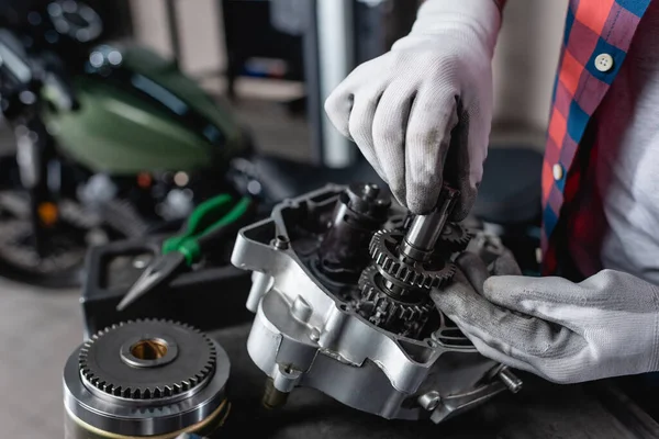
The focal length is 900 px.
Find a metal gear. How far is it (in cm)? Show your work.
Pixel: (144, 352)
Endpoints: (79, 362), (216, 357)
Size in pixels = sqrt((216 - 79)^2 + (362 - 357)^2) = 137 px
Real size ≈ 14.0 cm
Depth = focal length * real size / size in pixels = 900 * 14.0 / 137 = 92.0 cm
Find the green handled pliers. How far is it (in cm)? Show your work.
Pixel: (191, 243)
Endpoints: (116, 308), (247, 198)
Size in pixels = sqrt((247 - 116)^2 + (308 - 198)^2) = 171 px
Real size ≈ 22.1 cm
Depth = focal length * real size / size in pixels = 900 * 22.1 / 171 = 116.3 cm
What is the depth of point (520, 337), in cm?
91.5
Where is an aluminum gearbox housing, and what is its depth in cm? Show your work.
Pixel: (348, 314)
Endpoints: (254, 224), (469, 408)
Size in pixels = sqrt((469 - 254)^2 + (408 - 224)^2) = 283 px
Real size ≈ 29.5 cm
Depth = focal length * real size / size in pixels = 900 * 29.5 / 283 = 93.8 cm
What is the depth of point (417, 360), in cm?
88.9
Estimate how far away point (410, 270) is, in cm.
89.7
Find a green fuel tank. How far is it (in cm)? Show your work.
Pixel: (141, 117)
Endpoints: (46, 100), (246, 139)
Size in pixels = sqrt((246 - 46)^2 + (139 - 100)^2) = 204 px
Real size ≈ 44.5 cm
Depth = focal length * real size / size in pixels = 900 * 44.5 / 204 = 196.3 cm
